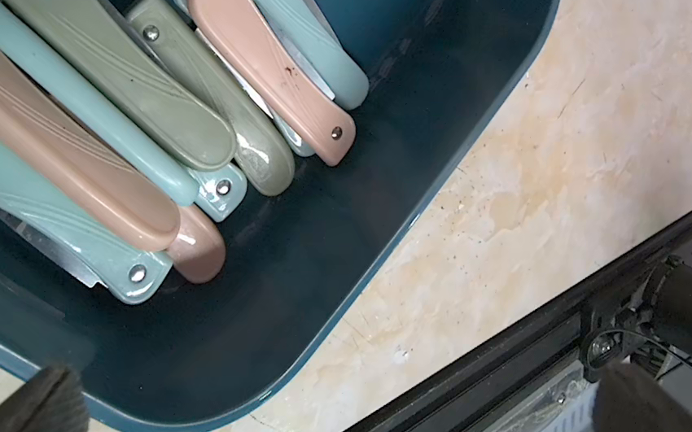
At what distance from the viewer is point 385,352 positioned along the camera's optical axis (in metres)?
0.340

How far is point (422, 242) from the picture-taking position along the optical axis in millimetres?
329

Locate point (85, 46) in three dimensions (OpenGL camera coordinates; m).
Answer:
(-0.083, 0.051, -0.165)

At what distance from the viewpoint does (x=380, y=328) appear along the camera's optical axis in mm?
331

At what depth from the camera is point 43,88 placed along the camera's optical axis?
0.536ft

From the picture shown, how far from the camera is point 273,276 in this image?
0.227 meters

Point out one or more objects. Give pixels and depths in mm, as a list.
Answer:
- piled knives (135, 94): 179 mm
- storage box (305, 298): 213 mm

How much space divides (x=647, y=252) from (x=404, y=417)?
270 mm

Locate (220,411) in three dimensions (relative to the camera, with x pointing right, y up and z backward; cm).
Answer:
(-4.1, -5.6, -18.9)

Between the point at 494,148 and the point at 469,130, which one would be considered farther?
the point at 494,148

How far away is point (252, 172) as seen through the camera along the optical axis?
0.231 m

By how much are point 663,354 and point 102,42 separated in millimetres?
504

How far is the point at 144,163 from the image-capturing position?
0.601 feet

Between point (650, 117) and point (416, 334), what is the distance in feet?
0.840

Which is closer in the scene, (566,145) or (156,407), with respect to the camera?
(156,407)

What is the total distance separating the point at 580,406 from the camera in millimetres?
484

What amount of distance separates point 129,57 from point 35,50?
0.028 metres

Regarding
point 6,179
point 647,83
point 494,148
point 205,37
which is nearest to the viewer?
point 6,179
